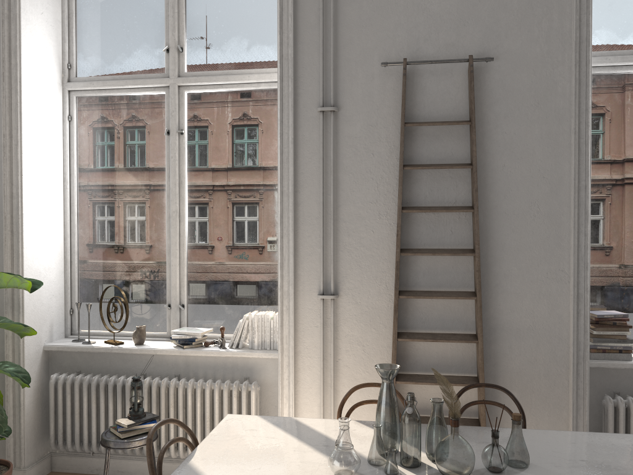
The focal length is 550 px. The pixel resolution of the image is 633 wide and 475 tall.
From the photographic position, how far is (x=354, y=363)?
11.2 ft

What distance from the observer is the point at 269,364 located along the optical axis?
3.79m

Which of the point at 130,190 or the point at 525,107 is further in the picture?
the point at 130,190

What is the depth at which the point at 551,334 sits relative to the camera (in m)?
3.25

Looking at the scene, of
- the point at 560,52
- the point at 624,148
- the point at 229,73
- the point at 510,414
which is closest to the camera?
the point at 510,414

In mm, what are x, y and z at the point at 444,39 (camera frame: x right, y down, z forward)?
(770, -1224, 3307)

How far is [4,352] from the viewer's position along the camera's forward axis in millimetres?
3787

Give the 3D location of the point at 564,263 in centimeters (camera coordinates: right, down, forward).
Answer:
(146, 12, 323)

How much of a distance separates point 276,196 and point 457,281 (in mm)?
1450

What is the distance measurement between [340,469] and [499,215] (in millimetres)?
1838

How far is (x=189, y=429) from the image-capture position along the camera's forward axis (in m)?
2.56

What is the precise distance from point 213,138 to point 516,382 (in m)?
2.65

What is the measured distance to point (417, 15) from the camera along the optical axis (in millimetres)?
3328

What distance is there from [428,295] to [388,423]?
3.50 ft

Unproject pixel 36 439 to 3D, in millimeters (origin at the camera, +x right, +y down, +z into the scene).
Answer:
(-1989, 1398, 3889)

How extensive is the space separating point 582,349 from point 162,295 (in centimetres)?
289

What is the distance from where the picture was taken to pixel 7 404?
3749mm

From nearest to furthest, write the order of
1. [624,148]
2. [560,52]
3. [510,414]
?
[510,414] → [560,52] → [624,148]

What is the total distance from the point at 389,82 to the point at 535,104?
0.87m

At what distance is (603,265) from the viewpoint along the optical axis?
12.1 feet

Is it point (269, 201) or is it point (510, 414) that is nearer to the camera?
point (510, 414)

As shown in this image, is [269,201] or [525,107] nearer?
[525,107]

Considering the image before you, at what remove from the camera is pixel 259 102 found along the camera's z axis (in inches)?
158
